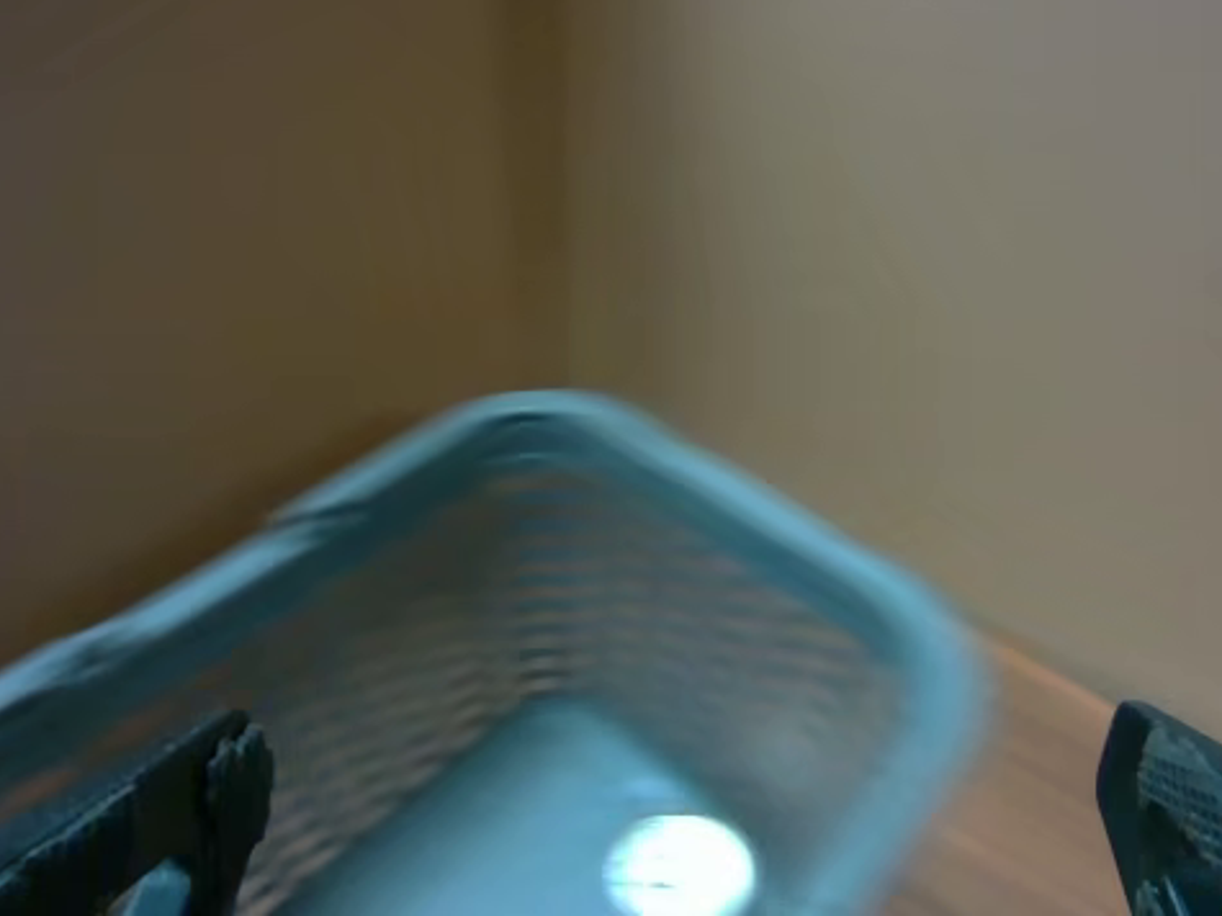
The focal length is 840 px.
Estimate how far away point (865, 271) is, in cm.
63.6
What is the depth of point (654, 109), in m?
0.672
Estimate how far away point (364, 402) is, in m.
0.622
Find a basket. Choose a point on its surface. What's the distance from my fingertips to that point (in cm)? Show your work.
Where the fingertips would meet: pixel (676, 750), depth ≈ 9.5 cm
Basket: pixel (549, 644), depth ≈ 56.9 cm
Ahead = object depth − fingertip depth = 56.9 − 9.5 = 47.4 cm
Right of the fingertips ≈ -9.2 cm
Down from the fingertips ≈ 9.5 cm
Distance = √(ahead² + right² + down²) = √(47.4² + (-9.2)² + 9.5²) = 49.2 cm
